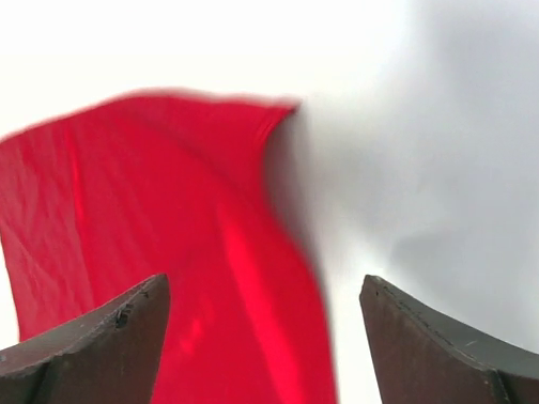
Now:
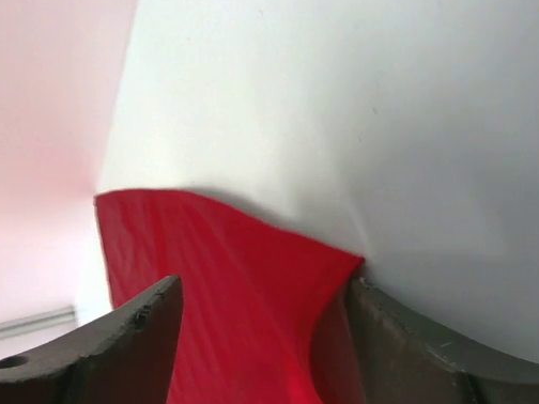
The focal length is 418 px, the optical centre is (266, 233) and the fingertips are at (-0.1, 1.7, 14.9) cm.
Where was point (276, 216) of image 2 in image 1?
[211, 90]
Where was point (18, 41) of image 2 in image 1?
out of view
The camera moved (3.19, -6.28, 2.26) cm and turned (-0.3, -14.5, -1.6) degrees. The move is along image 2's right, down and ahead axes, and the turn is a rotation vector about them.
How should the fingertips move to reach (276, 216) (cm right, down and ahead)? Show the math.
In image 1: (211, 90)
Lens distortion: small
Corrected for the turn = (211, 90) rotated by (0.3, 14.5, 1.6) degrees = (321, 88)
Disparity in y = 88 - 216 = -128 px
Pixels from centre = 88 - 233 = -145 px
Depth = (focal length * move down - pixels from centre * move ahead) / disparity = (418 * (-6.28) - (-145) * 2.26) / (-128) = (-2625.04 - (-327.7)) / (-128) = -2297.34 / (-128) = 17.9 cm
Right of the camera = (x - centre x) * depth / focal length = (276 - 266) * 17.9 / 418 = 0.4 cm
Down from the camera = (y - centre y) * depth / focal length = (216 - 233) * 17.9 / 418 = -0.7 cm
Offset = (right, down, depth) - fingertips = (0.4, -0.7, 17.9) - (-0.1, 1.7, 14.9) = (0.5, -2.4, 3.0) cm
Would the fingertips close on that exact spot? no
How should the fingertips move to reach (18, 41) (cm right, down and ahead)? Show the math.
In image 1: out of view, so can't triangulate
Estimated depth ~ 27.9 cm
Right of the camera ~ -16.8 cm
Down from the camera ~ -13.0 cm
Offset = (right, down, depth) - fingertips = (-16.8, -13.0, 27.9) - (-0.1, 1.7, 14.9) = (-16.7, -14.7, 13.0) cm
Would the fingertips close on that exact spot? no
